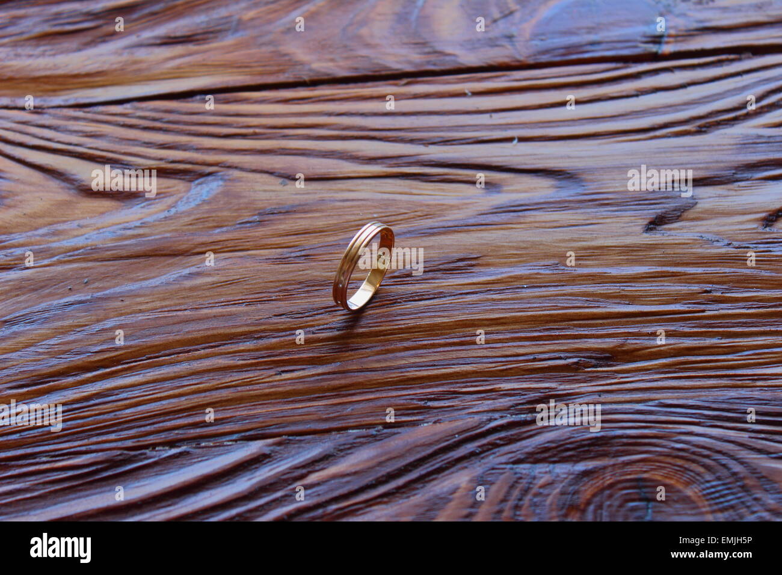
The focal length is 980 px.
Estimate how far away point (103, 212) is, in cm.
23.5
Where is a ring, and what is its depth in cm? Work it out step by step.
Pixel: (352, 263)
Edge pixels: (344, 308), (379, 222)
Apparent span = sqrt((379 - 344)^2 + (308 - 222)^2) = 93 px
Actual span: about 2.0 cm
Depth = focal length * actual span / apparent span = 980 * 2.0 / 93 = 21.1 cm
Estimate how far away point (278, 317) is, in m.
0.21
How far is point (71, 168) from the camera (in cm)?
24.5
